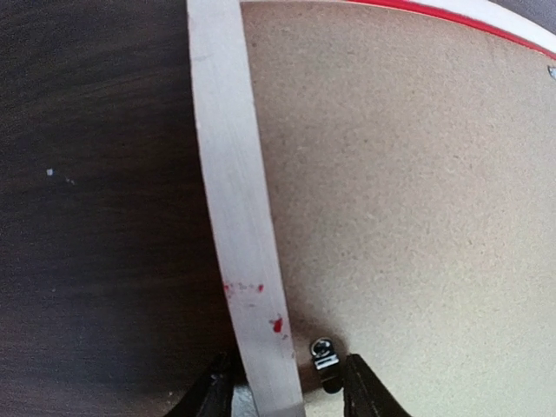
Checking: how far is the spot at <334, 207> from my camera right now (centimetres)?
9.1
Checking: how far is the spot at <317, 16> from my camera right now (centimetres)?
8.4
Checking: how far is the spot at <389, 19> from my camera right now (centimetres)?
9.0
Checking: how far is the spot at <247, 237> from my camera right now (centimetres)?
7.6
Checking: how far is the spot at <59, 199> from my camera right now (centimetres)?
7.6
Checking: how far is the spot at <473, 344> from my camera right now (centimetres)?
11.2
